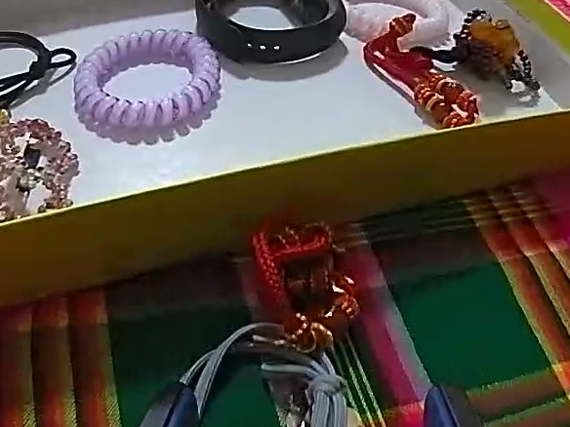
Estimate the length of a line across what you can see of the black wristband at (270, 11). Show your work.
Actual span: about 5.7 cm
Endpoints: (196, 11), (346, 11)
Span in the image = 346 - 196 = 150 px
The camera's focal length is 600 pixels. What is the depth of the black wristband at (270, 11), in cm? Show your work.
Depth = focal length * actual span / span in the image = 600 * 5.7 / 150 = 22.8 cm
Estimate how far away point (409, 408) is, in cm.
14.2
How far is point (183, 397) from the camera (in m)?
0.113
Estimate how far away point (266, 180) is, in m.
0.144
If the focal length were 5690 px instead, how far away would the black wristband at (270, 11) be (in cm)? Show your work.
Depth = focal length * actual span / span in the image = 5690 * 5.7 / 150 = 216.2 cm
